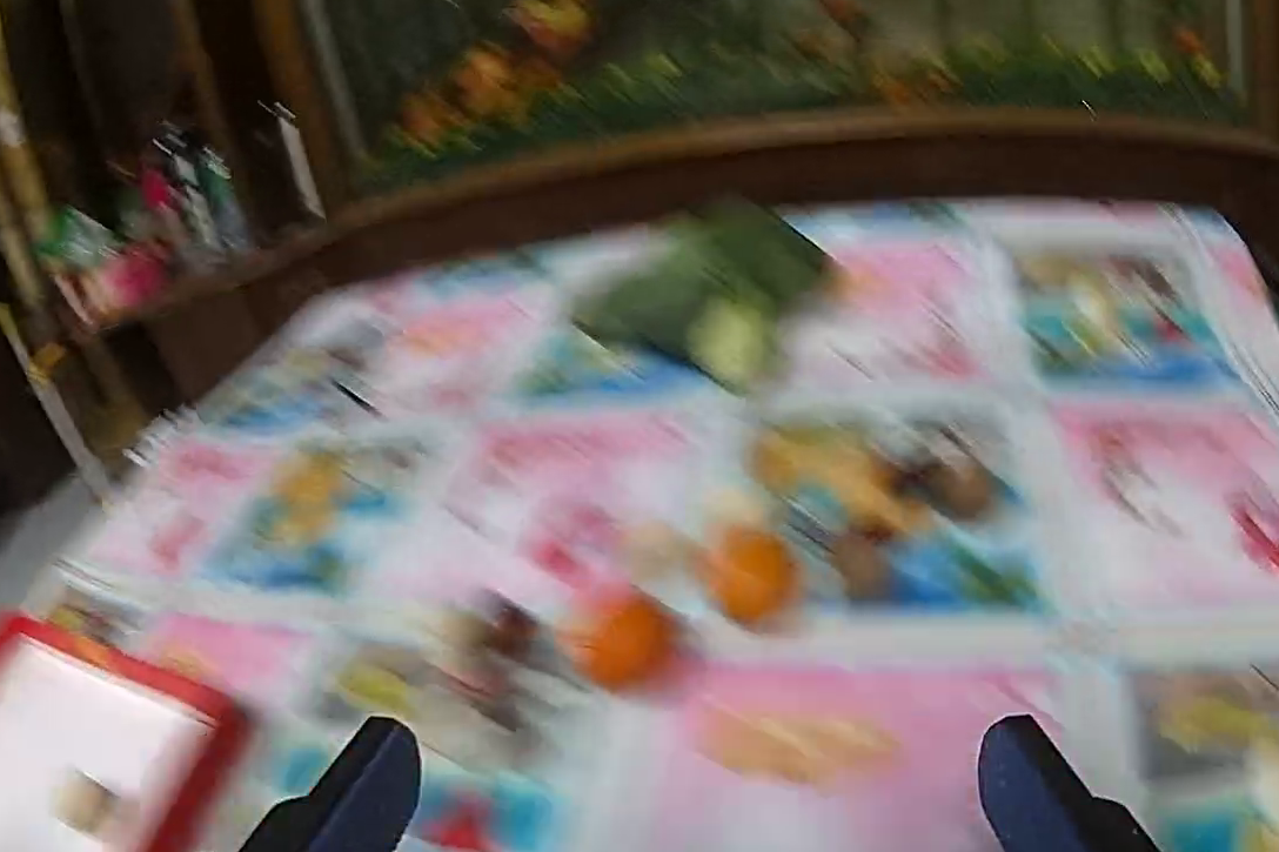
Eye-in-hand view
In this image, is the orange seen at (752, 565) narrower than 4 centimetres? Reply YES or NO.
Answer: YES
Please report the distance between the lens and the orange seen at (752, 565). Report lengths in centimetres. Tell me briefly.
Answer: It's roughly 21.6 centimetres from the lens.
